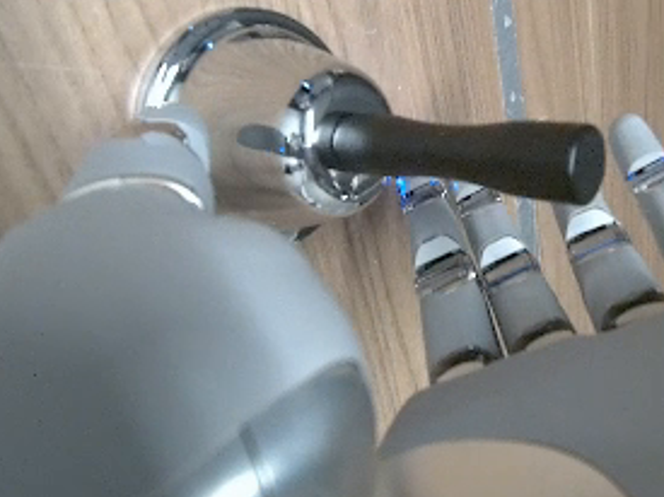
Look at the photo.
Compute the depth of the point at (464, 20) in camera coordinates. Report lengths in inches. Approximately 9.7 in.
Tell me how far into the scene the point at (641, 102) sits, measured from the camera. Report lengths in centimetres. It's roughly 38.5 cm from the lens.
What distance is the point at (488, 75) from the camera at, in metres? Its depth is about 0.264 m.
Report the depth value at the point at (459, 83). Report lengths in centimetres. 25.1 cm.
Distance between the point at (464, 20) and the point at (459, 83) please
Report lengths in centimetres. I get 2.8 cm.
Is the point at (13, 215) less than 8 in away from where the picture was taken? Yes.
